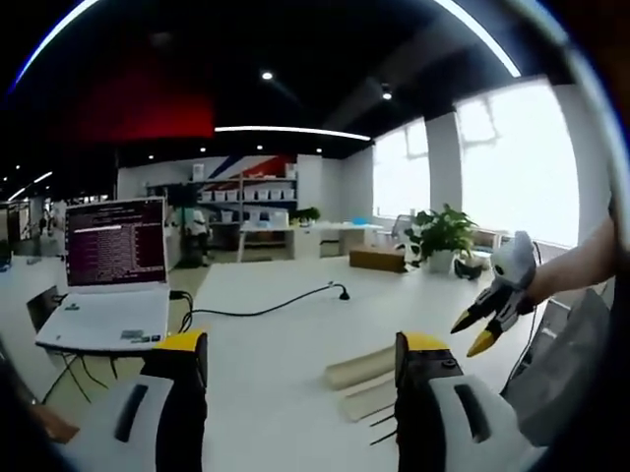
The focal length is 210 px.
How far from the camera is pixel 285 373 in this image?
363 millimetres

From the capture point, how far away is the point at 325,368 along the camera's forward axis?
354mm

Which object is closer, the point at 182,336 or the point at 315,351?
the point at 182,336

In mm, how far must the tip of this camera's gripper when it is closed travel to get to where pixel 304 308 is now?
562

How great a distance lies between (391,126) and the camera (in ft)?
12.431

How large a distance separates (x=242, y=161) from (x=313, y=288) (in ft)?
19.340

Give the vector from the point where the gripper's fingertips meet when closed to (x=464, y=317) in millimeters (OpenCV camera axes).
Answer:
(276, 86, 150)

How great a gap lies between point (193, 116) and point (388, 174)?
14.310 feet

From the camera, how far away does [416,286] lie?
2.650 feet

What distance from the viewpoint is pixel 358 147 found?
5300 mm

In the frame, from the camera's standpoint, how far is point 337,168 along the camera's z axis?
6.244 meters

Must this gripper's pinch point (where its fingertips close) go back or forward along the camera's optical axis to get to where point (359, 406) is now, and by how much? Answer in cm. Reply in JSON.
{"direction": "forward", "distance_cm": 14.3}

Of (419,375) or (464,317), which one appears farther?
(464,317)

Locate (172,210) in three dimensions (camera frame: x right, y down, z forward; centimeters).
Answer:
(-288.1, -60.8, 370.0)

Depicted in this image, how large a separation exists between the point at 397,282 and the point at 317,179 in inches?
216.79

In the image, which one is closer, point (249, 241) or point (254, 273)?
point (254, 273)

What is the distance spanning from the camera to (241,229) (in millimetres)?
3369

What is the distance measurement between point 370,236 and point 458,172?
181.6 centimetres

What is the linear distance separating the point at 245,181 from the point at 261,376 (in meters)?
5.873

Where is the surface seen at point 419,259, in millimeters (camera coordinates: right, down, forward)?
(569, 100, 966)

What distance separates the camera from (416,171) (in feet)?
11.048

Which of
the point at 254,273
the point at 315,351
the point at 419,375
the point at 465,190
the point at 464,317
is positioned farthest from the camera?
the point at 465,190

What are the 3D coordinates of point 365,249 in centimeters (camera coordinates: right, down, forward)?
(31.3, 5.3, 113.0)

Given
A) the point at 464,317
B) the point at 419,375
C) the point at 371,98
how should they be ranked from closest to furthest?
the point at 419,375 < the point at 464,317 < the point at 371,98

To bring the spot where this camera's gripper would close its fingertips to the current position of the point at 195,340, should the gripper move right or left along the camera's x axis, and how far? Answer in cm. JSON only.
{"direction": "left", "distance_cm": 5.8}

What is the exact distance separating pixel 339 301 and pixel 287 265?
51.1cm

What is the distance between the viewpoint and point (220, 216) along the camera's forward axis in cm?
546.8
